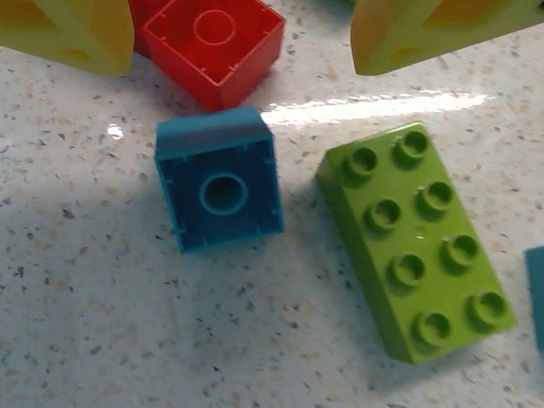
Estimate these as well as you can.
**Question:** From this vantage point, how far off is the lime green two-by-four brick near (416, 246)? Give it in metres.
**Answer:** Around 0.116 m

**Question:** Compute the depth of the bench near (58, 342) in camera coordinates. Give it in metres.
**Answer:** Around 0.122 m

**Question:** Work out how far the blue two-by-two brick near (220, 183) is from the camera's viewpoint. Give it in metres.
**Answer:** Around 0.122 m

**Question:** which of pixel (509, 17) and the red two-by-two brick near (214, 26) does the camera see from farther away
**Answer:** The red two-by-two brick near (214, 26)

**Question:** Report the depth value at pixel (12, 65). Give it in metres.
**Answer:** Around 0.143 m

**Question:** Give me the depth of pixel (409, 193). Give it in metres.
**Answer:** Around 0.120 m

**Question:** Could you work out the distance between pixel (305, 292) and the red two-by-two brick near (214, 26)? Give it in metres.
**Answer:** Around 0.086 m

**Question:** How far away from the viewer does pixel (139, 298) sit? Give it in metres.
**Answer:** Around 0.127 m

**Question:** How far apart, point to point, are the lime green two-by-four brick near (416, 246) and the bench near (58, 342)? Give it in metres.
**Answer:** Around 0.108 m

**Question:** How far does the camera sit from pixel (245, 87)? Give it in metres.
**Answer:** Around 0.138 m

